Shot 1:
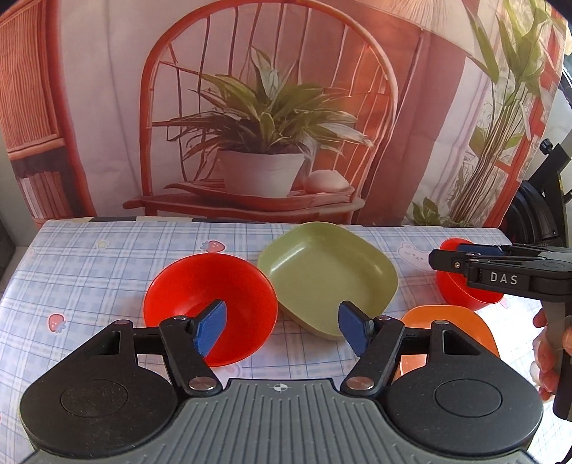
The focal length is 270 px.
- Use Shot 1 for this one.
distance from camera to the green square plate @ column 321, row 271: 31 cm
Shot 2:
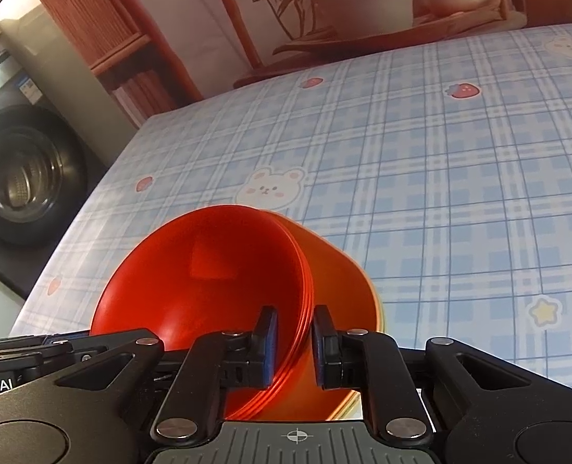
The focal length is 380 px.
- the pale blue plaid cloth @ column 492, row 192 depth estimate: 23 cm
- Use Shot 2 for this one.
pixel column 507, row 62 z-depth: 30 cm
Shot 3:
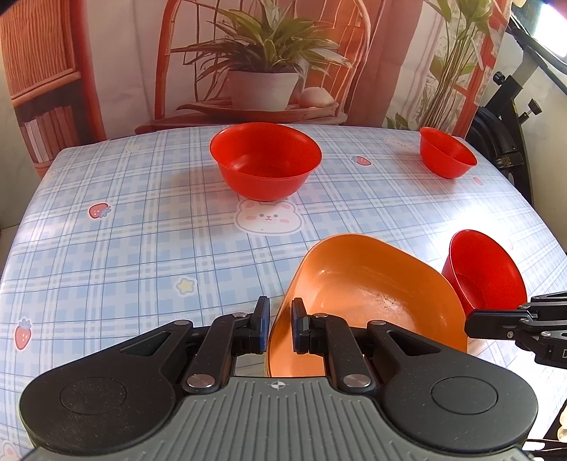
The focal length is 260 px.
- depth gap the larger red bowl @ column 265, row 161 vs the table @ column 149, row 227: 7 cm
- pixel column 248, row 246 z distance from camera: 24 cm
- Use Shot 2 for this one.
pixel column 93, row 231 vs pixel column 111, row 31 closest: Pixel column 93, row 231
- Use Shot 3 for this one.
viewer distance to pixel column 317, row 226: 26 cm
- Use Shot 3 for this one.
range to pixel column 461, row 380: 5 cm
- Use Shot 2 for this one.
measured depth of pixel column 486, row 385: 7 cm
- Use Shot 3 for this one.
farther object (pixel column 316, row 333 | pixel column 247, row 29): Pixel column 247, row 29
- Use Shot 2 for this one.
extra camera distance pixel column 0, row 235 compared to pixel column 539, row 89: 76 cm
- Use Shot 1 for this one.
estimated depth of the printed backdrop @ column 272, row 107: 35 cm
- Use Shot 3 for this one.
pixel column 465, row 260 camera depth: 23 cm
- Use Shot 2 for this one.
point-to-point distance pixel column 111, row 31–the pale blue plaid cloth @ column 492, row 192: 65 cm
